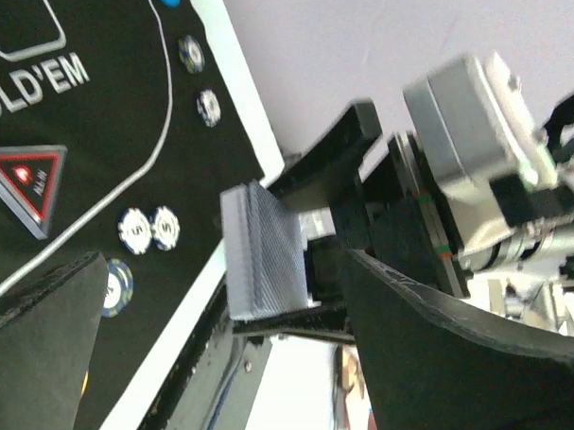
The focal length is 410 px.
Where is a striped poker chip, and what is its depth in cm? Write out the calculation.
Position in the image: (133, 224)
Endpoints: (135, 208), (135, 254)
Size in pixels = 254 - 208 = 46 px
Physical size ≈ 4.2 cm
Depth = focal length × physical size / size in pixels = 410 × 4.2 / 46 = 37.4 cm
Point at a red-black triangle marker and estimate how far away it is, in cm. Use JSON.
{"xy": [19, 170], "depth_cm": 26.9}
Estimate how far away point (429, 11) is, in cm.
58.9
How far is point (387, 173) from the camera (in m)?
0.218
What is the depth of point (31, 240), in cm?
27.7
